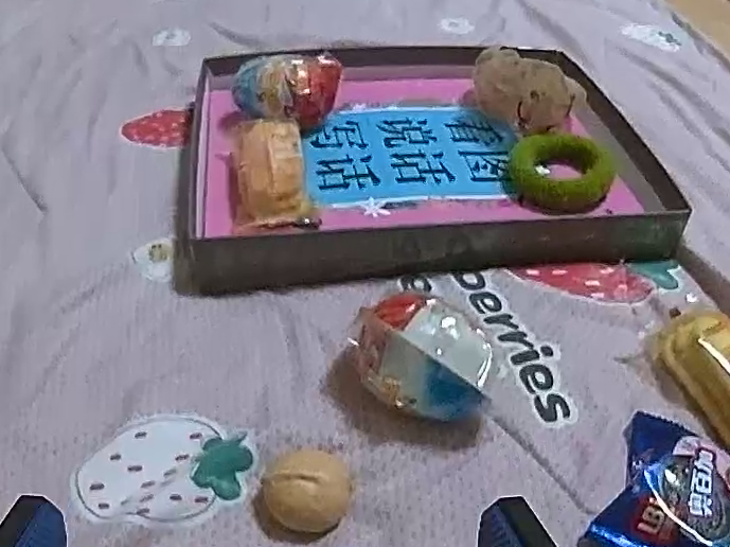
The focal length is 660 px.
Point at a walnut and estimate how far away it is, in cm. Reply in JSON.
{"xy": [305, 491], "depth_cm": 24.5}
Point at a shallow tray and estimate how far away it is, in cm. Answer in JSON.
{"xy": [432, 247], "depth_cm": 35.2}
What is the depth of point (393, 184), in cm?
41.0
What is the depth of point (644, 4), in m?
0.652
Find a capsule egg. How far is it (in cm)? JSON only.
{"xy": [424, 355], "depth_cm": 25.7}
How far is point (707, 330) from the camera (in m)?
0.267
